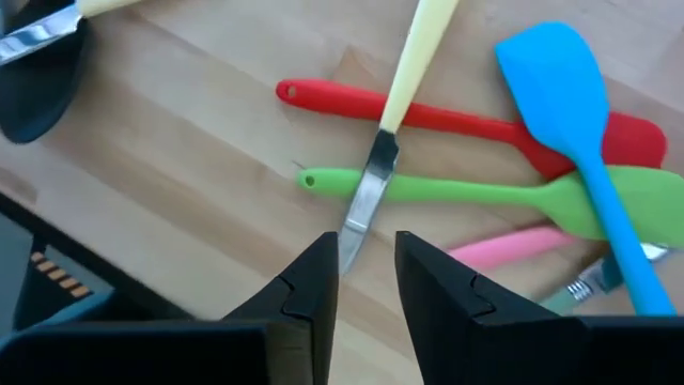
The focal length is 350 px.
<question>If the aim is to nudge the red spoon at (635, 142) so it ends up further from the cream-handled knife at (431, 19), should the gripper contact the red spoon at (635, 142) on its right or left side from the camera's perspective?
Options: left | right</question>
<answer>left</answer>
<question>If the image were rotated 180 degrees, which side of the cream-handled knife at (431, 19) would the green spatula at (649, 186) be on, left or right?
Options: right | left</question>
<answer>left</answer>
